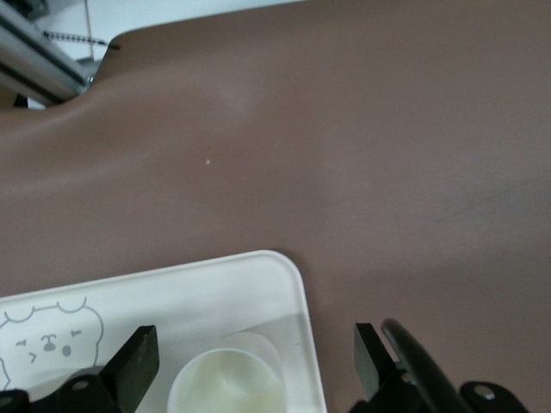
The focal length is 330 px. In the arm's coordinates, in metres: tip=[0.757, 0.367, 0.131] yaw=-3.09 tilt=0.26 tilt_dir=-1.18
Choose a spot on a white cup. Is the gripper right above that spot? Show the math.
White cup: at (228, 388)
Where the gripper would land: (277, 295)
Gap right in the picture ≈ -0.043 m
Gap up in the picture ≈ -0.079 m
Picture right, in the arm's axes = (cos(yaw), sin(yaw)) = (cos(-3.09), sin(-3.09)) = (-0.999, -0.052)
Picture up, in the arm's axes = (-sin(yaw), cos(yaw)) = (0.052, -0.999)
Move = gap right * picture right + gap up * picture up = -0.043 * (-0.999, -0.052) + (-0.079) * (0.052, -0.999) = (0.039, 0.081) m
Goal = tip + move = (0.757, 0.367) + (0.039, 0.081) = (0.796, 0.448) m
Distance to move = sqrt(0.039^2 + 0.081^2) = 0.090 m
Lined up (within 0.02 m)? 0.090 >= 0.02, so no
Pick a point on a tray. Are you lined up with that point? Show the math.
Tray: at (173, 301)
Where the gripper would land: (277, 295)
Gap right in the picture ≈ -0.092 m
Gap up in the picture ≈ -0.005 m
Picture right, in the arm's axes = (cos(yaw), sin(yaw)) = (cos(-3.09), sin(-3.09)) = (-0.999, -0.052)
Picture up, in the arm's axes = (-sin(yaw), cos(yaw)) = (0.052, -0.999)
Move = gap right * picture right + gap up * picture up = -0.092 * (-0.999, -0.052) + (-0.005) * (0.052, -0.999) = (0.092, 0.010) m
Goal = tip + move = (0.757, 0.367) + (0.092, 0.010) = (0.849, 0.377) m
Distance to move = sqrt(0.092^2 + 0.010^2) = 0.093 m
Lined up (within 0.02 m)? 0.093 >= 0.02, so no
